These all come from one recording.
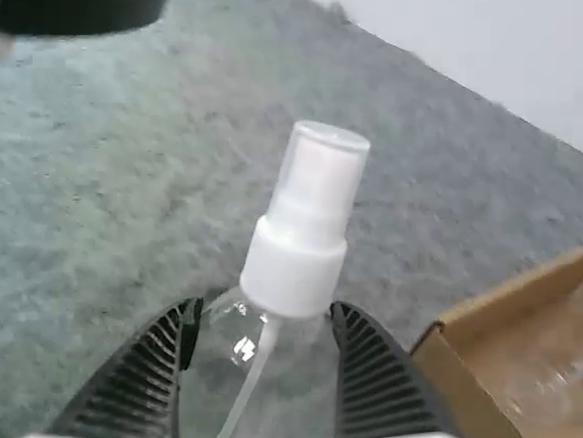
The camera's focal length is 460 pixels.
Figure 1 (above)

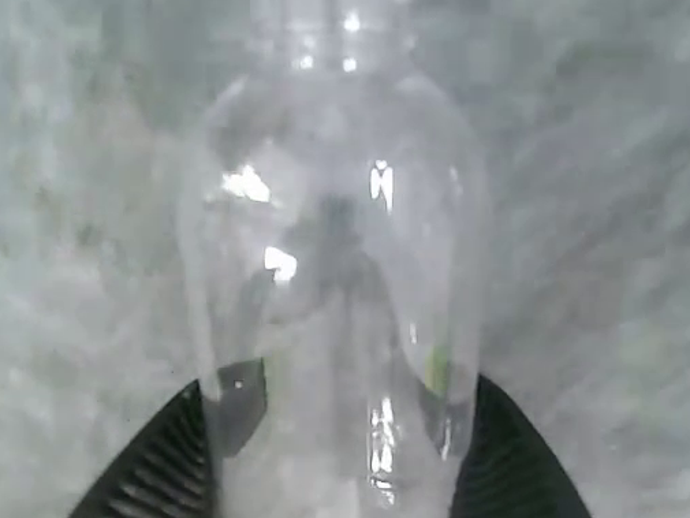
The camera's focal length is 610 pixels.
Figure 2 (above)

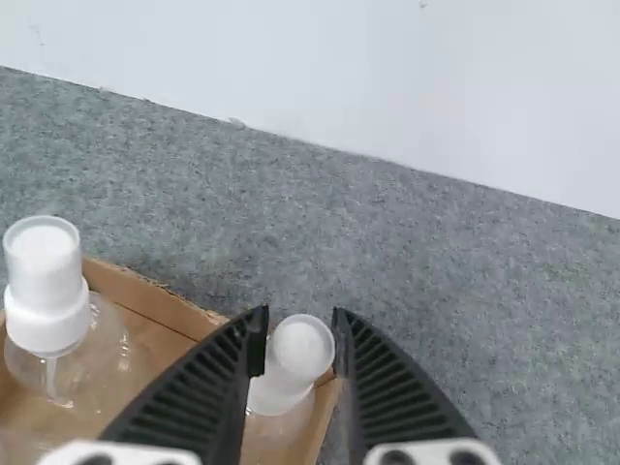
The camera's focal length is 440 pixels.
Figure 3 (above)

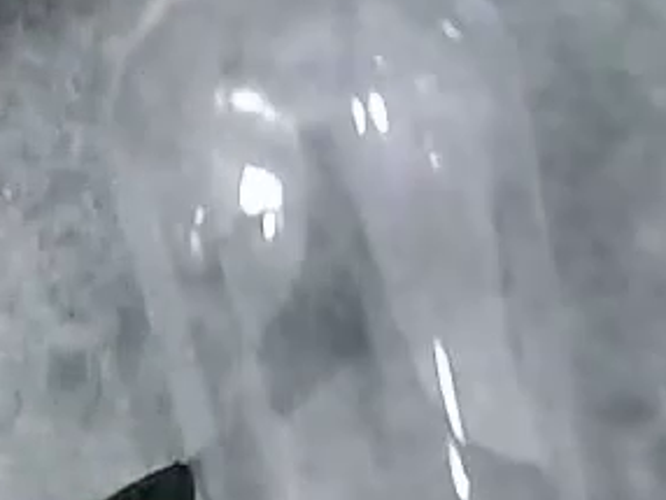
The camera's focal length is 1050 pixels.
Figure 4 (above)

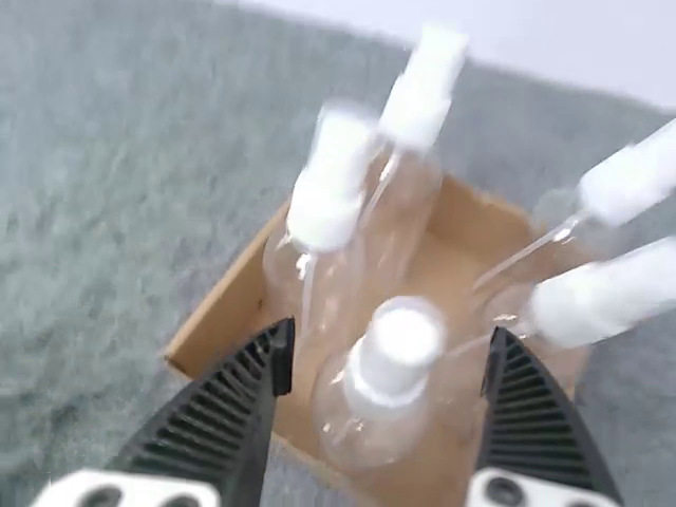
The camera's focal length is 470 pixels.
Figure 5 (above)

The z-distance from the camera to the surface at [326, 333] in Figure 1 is 12cm.
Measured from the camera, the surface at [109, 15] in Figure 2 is 10cm away.
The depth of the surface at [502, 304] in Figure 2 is 11cm.
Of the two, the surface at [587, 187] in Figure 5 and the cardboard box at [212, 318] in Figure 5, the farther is the cardboard box at [212, 318] in Figure 5.
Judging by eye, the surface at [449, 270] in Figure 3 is 34cm from the camera.
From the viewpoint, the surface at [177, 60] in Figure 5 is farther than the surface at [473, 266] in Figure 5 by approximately 7cm.
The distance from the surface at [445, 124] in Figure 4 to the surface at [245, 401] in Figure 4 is 4cm.
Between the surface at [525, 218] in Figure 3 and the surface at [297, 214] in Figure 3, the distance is 20cm.
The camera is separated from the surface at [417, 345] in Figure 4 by 12cm.
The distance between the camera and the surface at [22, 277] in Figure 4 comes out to 13cm.
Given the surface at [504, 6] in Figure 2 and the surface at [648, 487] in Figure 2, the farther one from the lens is the surface at [648, 487] in Figure 2.
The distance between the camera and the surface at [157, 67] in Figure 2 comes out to 10cm.
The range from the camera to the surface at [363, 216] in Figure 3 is 35cm.
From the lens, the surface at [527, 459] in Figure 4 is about 14cm away.
